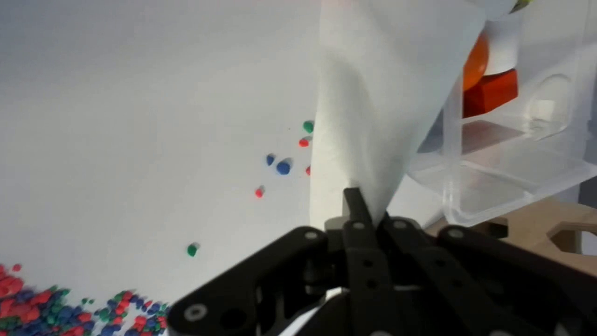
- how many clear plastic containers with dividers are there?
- just one
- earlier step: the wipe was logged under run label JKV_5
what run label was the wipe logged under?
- the wipe was logged under run label JKV_5.
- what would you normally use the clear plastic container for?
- storing or sorting small items
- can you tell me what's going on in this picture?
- a black gripper is holding a piece of white paper or cloth over a white surface scattered with small red, blue and green bits, with a clear plastic container off to the right.
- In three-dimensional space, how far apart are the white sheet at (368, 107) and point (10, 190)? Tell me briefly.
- Approximately 0.203 meters.
